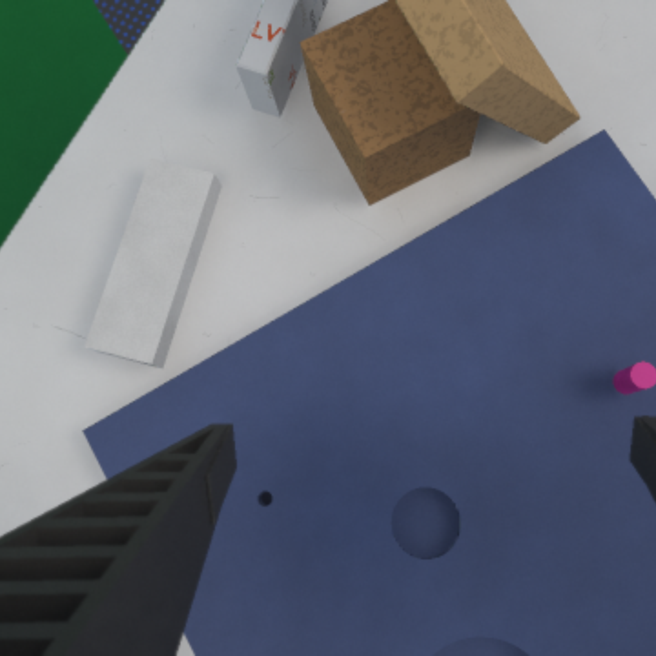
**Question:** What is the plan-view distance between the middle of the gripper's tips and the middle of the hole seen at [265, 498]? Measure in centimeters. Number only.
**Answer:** 5.5

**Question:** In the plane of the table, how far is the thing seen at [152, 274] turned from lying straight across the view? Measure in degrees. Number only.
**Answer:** 75

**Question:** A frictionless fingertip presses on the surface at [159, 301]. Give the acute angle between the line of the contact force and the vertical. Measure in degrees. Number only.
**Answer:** 1

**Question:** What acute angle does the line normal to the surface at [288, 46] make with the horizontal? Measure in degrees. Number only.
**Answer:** 1

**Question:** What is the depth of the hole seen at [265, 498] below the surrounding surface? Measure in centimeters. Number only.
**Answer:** 0.7

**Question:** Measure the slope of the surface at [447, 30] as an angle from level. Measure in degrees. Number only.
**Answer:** 34

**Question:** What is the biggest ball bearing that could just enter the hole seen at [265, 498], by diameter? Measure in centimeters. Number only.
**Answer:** 0.5

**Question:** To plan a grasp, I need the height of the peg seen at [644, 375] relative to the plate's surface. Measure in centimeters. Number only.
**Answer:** 1.7

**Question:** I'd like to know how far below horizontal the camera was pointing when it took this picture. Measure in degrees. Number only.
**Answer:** 77

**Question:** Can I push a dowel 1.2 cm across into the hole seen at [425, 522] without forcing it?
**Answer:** Yes

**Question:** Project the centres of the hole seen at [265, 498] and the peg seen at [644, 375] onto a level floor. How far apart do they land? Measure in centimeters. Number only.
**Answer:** 12.9

